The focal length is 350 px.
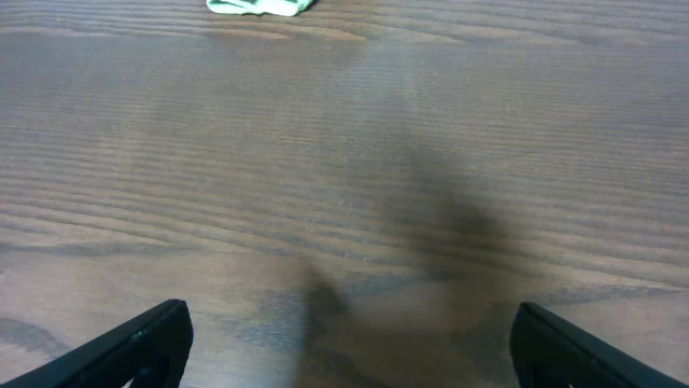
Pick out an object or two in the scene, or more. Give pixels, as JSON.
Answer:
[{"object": "green cloth", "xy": [261, 8]}]

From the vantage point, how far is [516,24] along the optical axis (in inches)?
10.64

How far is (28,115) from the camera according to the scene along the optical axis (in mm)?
261

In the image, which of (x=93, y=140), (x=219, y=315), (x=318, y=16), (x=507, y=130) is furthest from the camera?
(x=318, y=16)

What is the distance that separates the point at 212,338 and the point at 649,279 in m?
0.22

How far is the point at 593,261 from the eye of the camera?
0.18m

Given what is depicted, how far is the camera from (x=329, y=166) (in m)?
0.22

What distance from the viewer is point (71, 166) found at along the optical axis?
23.5cm

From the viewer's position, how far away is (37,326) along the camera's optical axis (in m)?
0.18

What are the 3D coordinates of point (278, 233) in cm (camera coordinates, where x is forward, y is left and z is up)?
(20.1, 4.0, -2.2)

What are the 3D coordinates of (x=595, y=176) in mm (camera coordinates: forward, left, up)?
(203, -146, 11)

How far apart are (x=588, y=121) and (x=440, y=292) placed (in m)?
0.15

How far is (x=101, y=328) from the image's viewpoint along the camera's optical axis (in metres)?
0.18

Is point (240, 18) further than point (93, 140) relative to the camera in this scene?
Yes

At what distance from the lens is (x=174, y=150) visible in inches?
9.25

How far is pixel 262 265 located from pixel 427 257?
3.56 inches

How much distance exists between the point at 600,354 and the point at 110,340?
0.10 m

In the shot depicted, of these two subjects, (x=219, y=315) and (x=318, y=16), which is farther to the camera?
(x=318, y=16)
